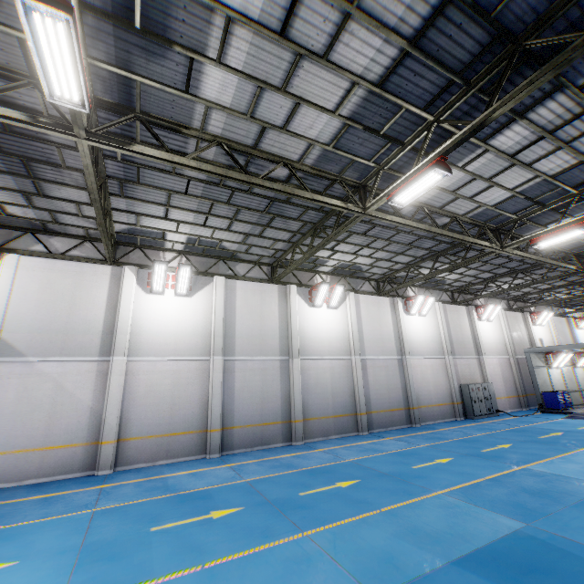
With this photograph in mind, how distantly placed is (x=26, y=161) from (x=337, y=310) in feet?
47.4

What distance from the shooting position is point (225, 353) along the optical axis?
13.7 metres

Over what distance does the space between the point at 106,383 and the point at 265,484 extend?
7.26m

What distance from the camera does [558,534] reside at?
551 centimetres

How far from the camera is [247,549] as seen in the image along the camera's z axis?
542 centimetres

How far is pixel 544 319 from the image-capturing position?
88.6ft

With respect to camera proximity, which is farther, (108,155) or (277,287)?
(277,287)

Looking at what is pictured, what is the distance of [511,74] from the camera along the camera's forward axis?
638cm

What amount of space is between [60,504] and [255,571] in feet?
21.7

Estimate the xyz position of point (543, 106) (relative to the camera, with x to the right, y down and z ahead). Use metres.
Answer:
(6.19, -4.57, 7.19)

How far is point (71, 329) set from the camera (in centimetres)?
1134

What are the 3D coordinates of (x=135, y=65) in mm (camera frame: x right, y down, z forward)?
(-3157, -4574, 5891)

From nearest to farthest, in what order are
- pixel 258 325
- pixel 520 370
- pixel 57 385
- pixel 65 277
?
pixel 57 385 → pixel 65 277 → pixel 258 325 → pixel 520 370

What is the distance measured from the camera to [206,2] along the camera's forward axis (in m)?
4.90

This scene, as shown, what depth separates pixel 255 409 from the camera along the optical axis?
1364cm

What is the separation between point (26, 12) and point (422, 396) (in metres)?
21.4

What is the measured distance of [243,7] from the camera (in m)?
5.05

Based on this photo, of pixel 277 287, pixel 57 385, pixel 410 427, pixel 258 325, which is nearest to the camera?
pixel 57 385

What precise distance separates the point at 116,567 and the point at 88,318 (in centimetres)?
915

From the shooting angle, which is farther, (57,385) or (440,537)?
(57,385)

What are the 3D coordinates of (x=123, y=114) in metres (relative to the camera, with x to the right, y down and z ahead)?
(-3.89, -4.11, 6.75)

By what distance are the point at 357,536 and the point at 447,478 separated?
14.7ft

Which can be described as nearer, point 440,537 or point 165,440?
point 440,537
